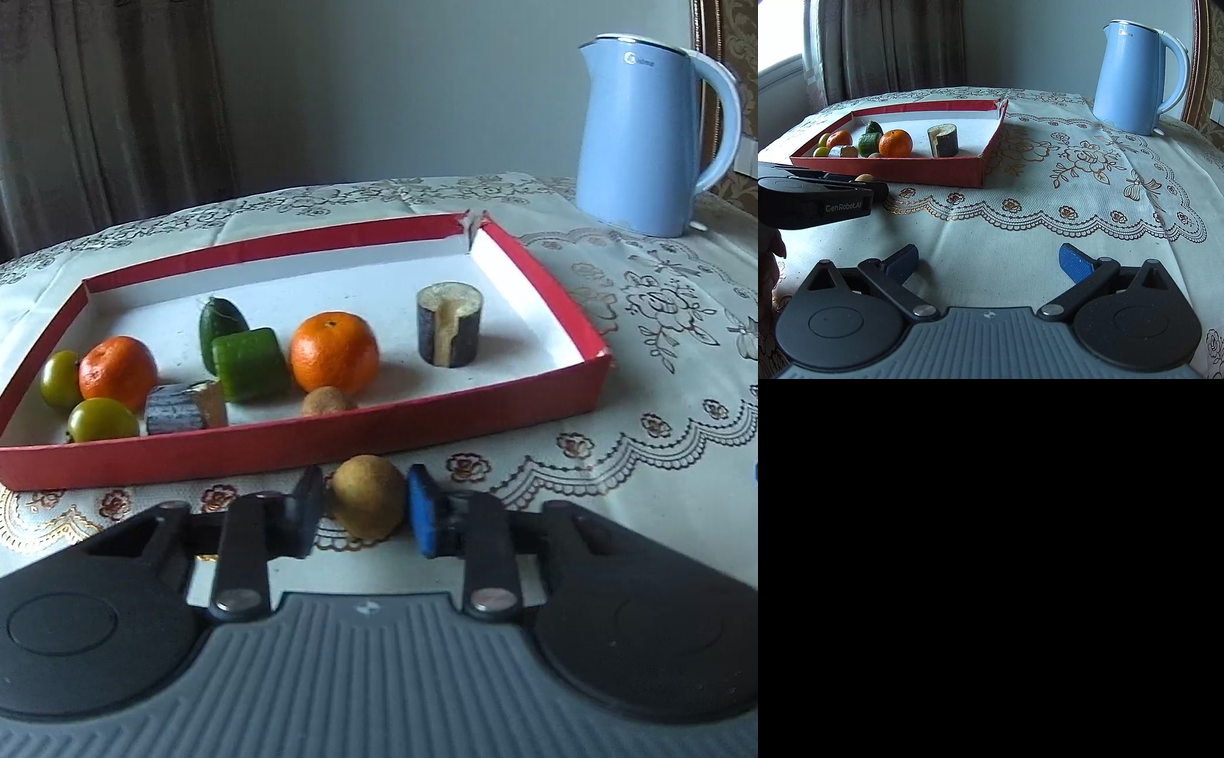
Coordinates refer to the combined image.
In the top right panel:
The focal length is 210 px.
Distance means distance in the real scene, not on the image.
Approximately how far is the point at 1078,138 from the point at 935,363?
0.341 meters

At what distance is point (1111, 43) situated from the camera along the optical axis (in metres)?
0.310

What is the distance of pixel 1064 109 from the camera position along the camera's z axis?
0.427m

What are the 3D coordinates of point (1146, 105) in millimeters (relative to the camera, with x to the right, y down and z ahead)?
(305, -173, 314)

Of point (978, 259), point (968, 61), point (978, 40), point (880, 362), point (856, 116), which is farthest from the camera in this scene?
point (968, 61)

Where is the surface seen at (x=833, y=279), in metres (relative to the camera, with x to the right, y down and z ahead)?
(-0.060, 0.033, 0.064)

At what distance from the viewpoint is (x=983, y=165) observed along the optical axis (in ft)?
0.668

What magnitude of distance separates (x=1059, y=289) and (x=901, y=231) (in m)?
0.133

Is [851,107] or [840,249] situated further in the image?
[851,107]

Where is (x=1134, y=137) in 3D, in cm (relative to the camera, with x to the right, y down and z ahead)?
(27.8, -10.9, 33.9)

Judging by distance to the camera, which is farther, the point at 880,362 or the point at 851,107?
the point at 851,107

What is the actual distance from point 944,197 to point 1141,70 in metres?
0.410

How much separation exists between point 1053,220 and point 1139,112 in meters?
0.331

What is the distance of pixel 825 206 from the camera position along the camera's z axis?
92 millimetres

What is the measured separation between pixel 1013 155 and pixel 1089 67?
89.2 cm

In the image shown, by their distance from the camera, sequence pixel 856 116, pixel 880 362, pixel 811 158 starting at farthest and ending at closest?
pixel 856 116 > pixel 811 158 > pixel 880 362

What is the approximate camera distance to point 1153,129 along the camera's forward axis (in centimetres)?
34.3

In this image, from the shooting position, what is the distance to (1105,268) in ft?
0.259

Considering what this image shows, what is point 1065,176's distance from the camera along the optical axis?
0.234 meters

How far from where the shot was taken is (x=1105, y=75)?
13.89 inches

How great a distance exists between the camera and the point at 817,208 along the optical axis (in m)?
0.086

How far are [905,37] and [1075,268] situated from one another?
3.688ft

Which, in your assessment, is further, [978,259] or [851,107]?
[851,107]
